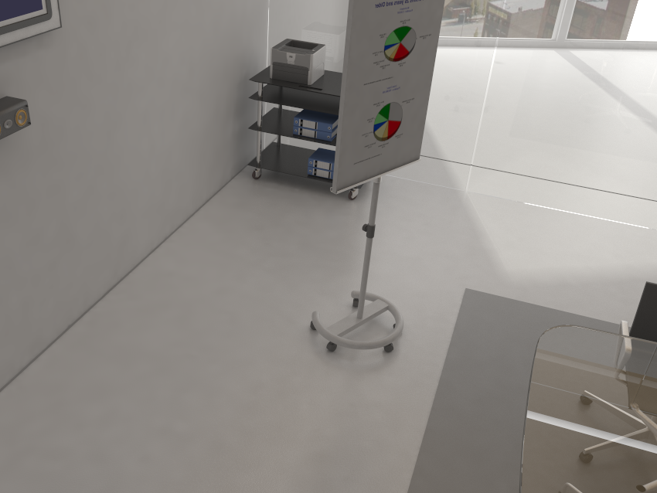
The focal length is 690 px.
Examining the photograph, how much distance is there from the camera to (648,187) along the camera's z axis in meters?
5.42

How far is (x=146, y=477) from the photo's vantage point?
121 inches

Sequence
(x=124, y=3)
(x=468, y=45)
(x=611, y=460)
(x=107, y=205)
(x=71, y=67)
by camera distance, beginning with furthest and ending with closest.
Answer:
(x=468, y=45), (x=107, y=205), (x=124, y=3), (x=71, y=67), (x=611, y=460)

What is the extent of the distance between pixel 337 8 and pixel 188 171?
1.82 m

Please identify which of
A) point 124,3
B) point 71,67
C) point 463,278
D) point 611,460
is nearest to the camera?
point 611,460

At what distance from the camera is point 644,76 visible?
5067 millimetres

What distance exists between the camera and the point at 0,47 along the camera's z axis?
2.90 metres

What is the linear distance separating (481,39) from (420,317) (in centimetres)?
234

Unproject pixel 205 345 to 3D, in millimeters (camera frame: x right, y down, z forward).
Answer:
(-705, 564, 3895)

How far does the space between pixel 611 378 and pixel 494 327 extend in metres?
1.46

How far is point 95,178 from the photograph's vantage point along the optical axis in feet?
12.7

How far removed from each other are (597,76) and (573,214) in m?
1.13

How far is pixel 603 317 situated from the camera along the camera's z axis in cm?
444

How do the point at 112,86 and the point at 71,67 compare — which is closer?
the point at 71,67

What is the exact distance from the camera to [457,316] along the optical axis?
14.2 feet

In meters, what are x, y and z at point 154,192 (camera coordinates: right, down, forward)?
(-1.16, -0.36, 4.56)

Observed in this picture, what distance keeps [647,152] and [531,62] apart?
3.69 ft

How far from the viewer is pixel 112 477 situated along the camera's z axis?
3.05 meters

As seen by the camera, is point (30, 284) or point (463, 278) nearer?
point (30, 284)

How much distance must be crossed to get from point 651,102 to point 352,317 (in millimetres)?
2894

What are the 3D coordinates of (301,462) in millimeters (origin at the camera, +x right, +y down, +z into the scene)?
(-130, 1022, 3214)

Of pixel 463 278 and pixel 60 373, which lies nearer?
pixel 60 373

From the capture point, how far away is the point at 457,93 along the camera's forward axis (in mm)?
5542
